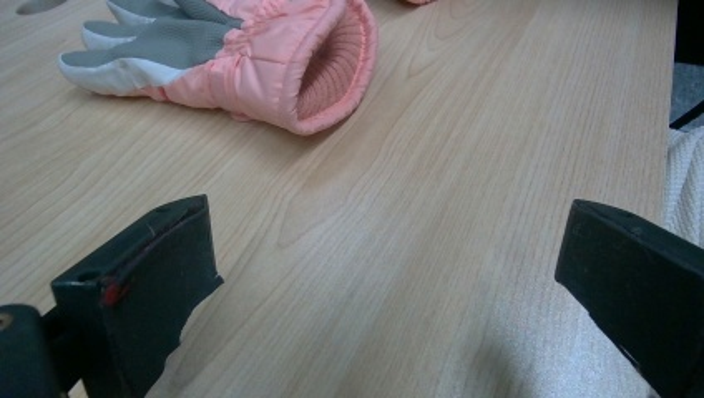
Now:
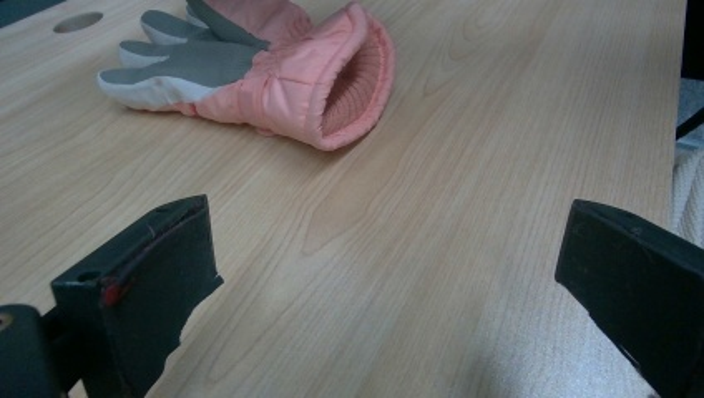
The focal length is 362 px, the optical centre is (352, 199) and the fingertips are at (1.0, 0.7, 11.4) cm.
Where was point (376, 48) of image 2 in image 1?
[356, 26]
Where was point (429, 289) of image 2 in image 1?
[412, 281]
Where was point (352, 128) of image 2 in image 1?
[332, 111]
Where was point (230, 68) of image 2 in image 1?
[201, 48]
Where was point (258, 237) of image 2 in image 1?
[231, 229]
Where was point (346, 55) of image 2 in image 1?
[322, 31]
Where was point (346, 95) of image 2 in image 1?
[324, 75]
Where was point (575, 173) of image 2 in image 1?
[566, 156]
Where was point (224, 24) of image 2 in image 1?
[195, 1]
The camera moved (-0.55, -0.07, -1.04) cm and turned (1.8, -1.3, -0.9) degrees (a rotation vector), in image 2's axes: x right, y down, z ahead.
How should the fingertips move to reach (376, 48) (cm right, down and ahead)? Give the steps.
In image 1: (356, 26)
Lens distortion: small
With the camera's turn undone = (356, 26) rotated by (-1.8, 1.3, 0.9) degrees = (367, 40)
Parallax in x = 367 − 376 = -9 px, too small to triangulate
Depth ≈ 20.8 cm
Right of the camera = (x − centre x) × depth ÷ focal length = (376 − 352) × 20.8 ÷ 362 = 1.4 cm
Down from the camera = (y − centre y) × depth ÷ focal length = (48 − 199) × 20.8 ÷ 362 = -8.7 cm
From the fingertips = (right, down, depth) − fingertips = (1.4, -8.7, 20.8) − (1.0, 0.7, 11.4) = (0.4, -9.4, 9.4) cm
If I closed now, would that point be between the fingertips? no
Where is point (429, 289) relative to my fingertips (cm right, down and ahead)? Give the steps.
In image 1: (412, 281)
Lens distortion: small
With the camera's turn undone = (412, 281) rotated by (-1.8, 1.3, 0.9) degrees = (420, 294)
Parallax in x = 420 − 429 = -9 px, too small to triangulate
Depth ≈ 14.0 cm
Right of the camera = (x − centre x) × depth ÷ focal length = (429 − 352) × 14.0 ÷ 362 = 3.0 cm
Down from the camera = (y − centre y) × depth ÷ focal length = (289 − 199) × 14.0 ÷ 362 = 3.5 cm
From the fingertips = (right, down, depth) − fingertips = (3.0, 3.5, 14.0) − (1.0, 0.7, 11.4) = (2.0, 2.8, 2.6) cm
If I closed now, would that point be between the fingertips? no
